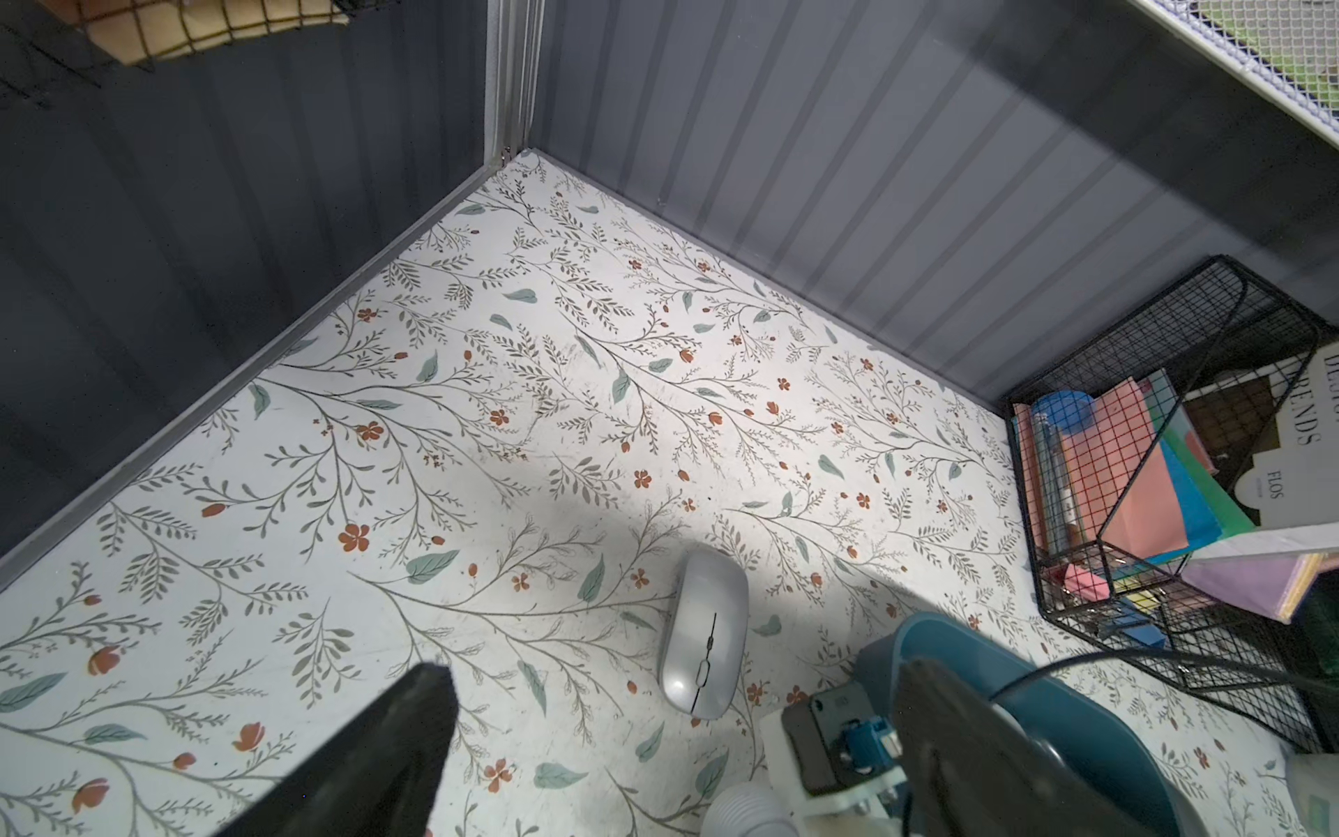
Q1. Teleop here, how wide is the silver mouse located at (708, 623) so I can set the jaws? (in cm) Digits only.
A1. 5.5

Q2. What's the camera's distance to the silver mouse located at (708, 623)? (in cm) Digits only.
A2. 33.4

